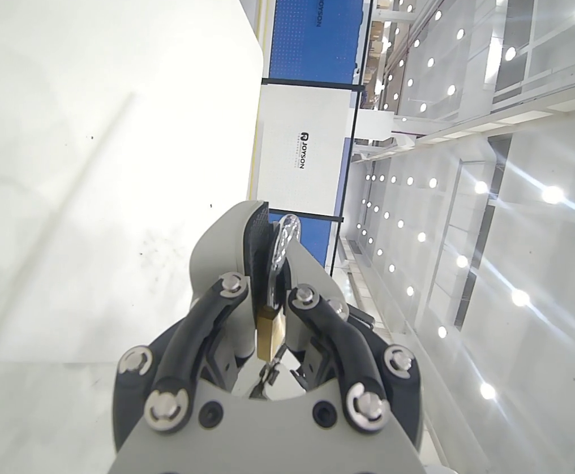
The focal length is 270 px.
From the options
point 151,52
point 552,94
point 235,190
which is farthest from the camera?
point 552,94

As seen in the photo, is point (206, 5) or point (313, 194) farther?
point (313, 194)

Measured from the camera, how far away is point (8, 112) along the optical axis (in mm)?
118

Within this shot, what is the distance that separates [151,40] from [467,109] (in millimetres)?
5109

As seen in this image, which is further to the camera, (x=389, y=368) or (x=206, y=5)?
(x=206, y=5)

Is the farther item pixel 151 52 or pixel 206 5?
pixel 206 5

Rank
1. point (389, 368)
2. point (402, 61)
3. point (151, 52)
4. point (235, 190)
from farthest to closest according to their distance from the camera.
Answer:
1. point (402, 61)
2. point (235, 190)
3. point (151, 52)
4. point (389, 368)

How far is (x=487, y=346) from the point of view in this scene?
144.42 inches

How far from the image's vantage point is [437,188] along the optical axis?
4.97 metres

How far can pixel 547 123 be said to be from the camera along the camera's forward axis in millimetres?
3060

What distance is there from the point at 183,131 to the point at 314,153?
8.878ft

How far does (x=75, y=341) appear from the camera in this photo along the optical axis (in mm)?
192

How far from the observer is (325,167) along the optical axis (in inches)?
112.81

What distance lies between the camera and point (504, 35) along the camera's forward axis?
345.8 centimetres

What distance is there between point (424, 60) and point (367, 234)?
381.0 centimetres

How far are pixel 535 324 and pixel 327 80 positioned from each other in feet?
11.73

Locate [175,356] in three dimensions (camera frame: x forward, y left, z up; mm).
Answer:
(69, 29, -31)

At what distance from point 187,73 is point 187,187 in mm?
127

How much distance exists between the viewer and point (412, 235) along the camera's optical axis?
5642mm

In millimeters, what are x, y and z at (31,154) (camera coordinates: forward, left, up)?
(135, 142, 46)

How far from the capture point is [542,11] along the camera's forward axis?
286.3 centimetres

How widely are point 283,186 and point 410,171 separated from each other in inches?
155.47

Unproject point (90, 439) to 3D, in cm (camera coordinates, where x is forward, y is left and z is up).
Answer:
(22.5, 17.5, -18.1)
